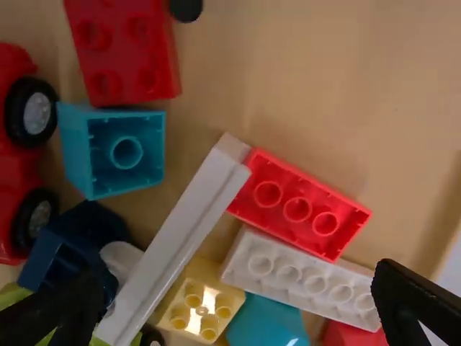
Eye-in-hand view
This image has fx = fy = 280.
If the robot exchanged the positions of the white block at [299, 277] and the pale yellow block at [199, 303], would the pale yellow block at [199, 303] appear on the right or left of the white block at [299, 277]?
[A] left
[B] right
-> [B]
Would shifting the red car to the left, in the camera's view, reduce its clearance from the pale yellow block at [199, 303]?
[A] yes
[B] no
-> [B]
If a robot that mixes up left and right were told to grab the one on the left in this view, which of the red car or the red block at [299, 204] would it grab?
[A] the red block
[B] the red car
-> [A]
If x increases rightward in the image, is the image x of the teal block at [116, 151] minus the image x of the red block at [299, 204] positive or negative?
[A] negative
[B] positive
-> [A]
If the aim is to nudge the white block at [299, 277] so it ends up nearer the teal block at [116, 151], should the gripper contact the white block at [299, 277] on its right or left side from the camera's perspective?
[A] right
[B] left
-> [A]
